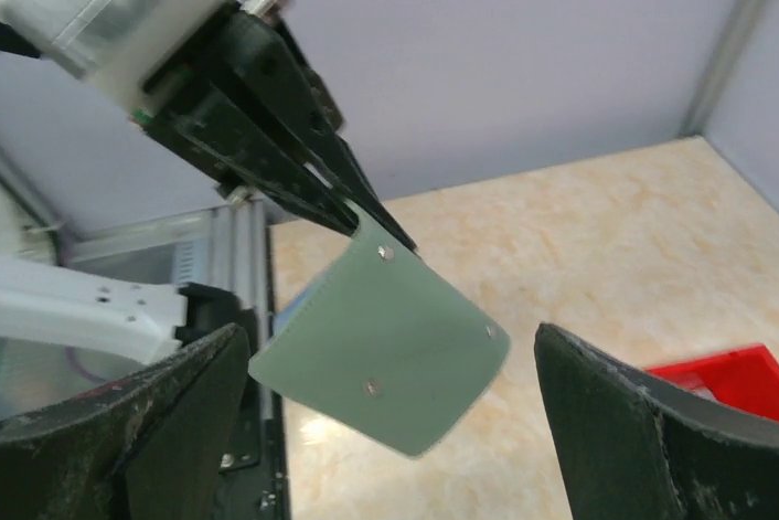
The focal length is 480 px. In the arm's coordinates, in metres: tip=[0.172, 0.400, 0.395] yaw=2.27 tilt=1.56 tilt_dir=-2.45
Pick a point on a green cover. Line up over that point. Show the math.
Green cover: pixel (385, 353)
Going straight down, the gripper lands at: (406, 459)
Error right in the picture ≈ -0.007 m
Error up in the picture ≈ 0.031 m
Picture right, in the arm's axes = (cos(yaw), sin(yaw)) = (cos(2.27), sin(2.27)) = (-0.644, 0.765)
Picture up, in the arm's axes = (-sin(yaw), cos(yaw)) = (-0.765, -0.644)
Move = error right × picture right + error up × picture up = -0.007 × (-0.644, 0.765) + 0.031 × (-0.765, -0.644) = (-0.019, -0.025) m
Goal = tip + move = (0.172, 0.400) + (-0.019, -0.025) = (0.153, 0.375) m
Length of the move = √((-0.019)² + (-0.025)²) = 0.031 m
Lined up already (within 0.02 m)? 0.031 ≥ 0.02, so no
